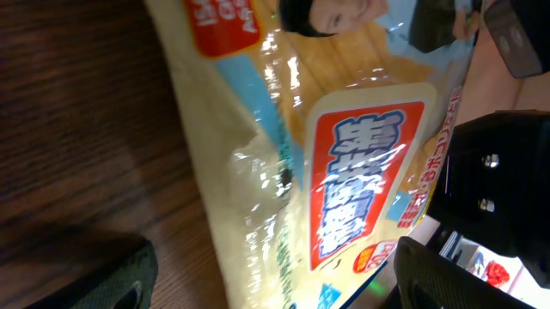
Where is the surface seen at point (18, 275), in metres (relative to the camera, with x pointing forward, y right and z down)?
(0.073, -0.068, 0.032)

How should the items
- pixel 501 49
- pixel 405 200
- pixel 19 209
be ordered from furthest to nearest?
pixel 501 49 > pixel 405 200 > pixel 19 209

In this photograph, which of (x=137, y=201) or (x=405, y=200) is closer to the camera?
(x=137, y=201)

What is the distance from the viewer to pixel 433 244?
444 millimetres

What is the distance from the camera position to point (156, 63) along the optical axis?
8.0 cm

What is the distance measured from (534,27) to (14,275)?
0.215 meters

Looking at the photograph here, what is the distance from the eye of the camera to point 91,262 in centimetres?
8.5

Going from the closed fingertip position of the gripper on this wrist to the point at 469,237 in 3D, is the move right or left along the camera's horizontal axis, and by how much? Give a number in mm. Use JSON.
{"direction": "right", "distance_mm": 100}

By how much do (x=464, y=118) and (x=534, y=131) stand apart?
0.856 ft

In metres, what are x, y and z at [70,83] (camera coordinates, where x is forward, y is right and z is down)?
(0.068, -0.051, -0.018)

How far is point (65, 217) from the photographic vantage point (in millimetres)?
76

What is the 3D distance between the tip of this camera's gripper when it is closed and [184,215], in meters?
0.036

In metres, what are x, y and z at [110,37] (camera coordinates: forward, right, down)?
(0.071, -0.042, -0.030)

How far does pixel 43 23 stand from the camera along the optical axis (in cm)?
6.1

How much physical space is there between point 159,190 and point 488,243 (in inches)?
5.98

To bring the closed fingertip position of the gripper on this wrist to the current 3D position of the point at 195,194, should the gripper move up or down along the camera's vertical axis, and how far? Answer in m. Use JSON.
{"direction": "up", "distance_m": 0.019}

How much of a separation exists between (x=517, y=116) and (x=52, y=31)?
0.170 metres

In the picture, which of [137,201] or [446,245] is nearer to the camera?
[137,201]

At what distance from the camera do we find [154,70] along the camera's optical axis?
8.0 cm

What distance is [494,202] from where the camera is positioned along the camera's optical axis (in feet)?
0.432

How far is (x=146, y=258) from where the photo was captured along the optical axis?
0.089 meters

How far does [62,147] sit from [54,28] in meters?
0.028

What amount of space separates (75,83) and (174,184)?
0.042 meters

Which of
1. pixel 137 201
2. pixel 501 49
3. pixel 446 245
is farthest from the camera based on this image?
pixel 446 245

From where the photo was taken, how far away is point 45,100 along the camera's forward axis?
6.6 cm

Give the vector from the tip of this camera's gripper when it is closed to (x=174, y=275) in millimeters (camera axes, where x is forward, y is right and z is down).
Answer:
(13, -39, 14)
